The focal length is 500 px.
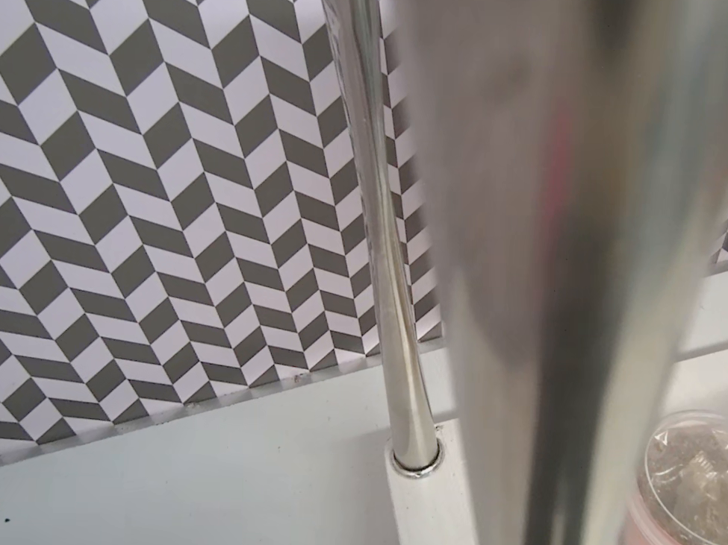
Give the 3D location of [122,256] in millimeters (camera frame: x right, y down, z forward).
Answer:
(-152, -5, 393)

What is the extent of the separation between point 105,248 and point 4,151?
0.219 feet

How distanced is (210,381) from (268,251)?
0.12 metres

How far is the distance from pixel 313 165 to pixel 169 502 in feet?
0.79

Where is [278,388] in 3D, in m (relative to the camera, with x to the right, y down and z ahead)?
(-0.069, 0.098, 0.465)

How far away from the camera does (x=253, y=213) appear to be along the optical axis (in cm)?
39.5

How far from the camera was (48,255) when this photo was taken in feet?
1.26

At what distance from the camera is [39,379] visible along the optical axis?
16.87 inches

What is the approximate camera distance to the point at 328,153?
0.38 meters

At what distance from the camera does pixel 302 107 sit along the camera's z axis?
36.5 centimetres

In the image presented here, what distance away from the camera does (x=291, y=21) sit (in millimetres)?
340

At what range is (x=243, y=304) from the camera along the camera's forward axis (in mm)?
430

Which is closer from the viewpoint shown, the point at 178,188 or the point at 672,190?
the point at 672,190

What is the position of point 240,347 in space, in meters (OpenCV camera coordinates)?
(-0.094, 0.062, 0.449)

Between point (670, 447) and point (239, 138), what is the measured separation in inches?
12.28

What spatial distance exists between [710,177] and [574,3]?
1.9 centimetres

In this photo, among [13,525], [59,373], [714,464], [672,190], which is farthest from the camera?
[59,373]

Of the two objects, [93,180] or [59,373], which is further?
[59,373]

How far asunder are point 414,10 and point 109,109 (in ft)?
1.09

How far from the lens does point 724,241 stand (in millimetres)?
493

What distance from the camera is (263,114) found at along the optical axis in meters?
0.36

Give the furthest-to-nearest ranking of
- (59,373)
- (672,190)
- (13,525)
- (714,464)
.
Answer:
1. (59,373)
2. (13,525)
3. (714,464)
4. (672,190)

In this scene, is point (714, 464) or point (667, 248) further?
point (714, 464)
